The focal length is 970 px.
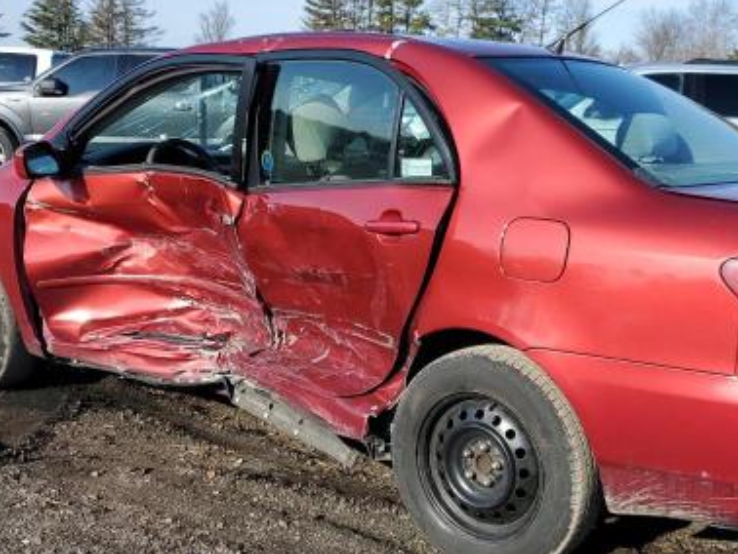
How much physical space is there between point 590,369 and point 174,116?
242 cm

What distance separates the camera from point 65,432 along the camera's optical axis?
432 centimetres

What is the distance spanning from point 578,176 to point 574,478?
89cm

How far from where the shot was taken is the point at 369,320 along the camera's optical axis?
330cm

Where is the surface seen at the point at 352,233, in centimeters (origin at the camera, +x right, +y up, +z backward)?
(-5, 15, -328)

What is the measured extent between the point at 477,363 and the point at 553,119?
0.79 meters

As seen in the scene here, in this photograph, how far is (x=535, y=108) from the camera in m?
3.02

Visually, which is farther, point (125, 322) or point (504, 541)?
point (125, 322)

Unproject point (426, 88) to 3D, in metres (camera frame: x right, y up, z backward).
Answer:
(0.19, 0.63, -3.24)

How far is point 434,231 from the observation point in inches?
120

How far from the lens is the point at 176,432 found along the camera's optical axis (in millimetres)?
4340

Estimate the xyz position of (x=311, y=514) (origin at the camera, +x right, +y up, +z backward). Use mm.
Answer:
(-209, -864, -3506)

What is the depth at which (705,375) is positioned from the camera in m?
2.51

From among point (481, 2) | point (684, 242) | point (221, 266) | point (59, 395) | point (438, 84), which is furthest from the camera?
point (481, 2)

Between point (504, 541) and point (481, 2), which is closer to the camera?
point (504, 541)

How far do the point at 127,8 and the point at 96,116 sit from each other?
64.3m

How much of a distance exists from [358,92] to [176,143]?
1157 millimetres

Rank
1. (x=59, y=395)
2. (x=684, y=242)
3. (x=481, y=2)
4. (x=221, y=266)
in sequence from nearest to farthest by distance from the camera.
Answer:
(x=684, y=242) → (x=221, y=266) → (x=59, y=395) → (x=481, y=2)

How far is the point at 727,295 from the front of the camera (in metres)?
2.48

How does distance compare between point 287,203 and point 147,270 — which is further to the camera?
point 147,270

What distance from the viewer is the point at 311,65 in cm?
363

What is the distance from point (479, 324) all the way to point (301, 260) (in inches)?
32.2

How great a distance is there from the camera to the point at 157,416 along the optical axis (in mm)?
4529
